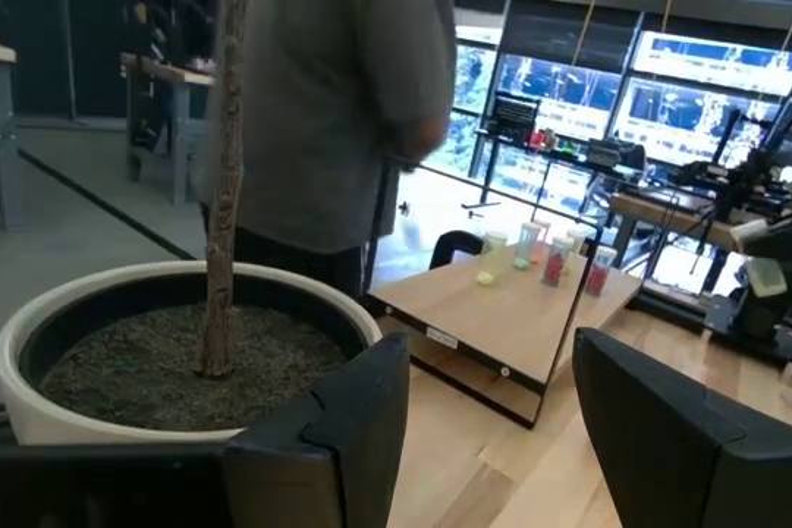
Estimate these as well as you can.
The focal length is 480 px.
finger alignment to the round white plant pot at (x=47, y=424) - 12 cm left and 3 cm down
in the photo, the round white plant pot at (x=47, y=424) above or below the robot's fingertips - below
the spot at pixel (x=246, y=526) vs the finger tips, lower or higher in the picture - lower
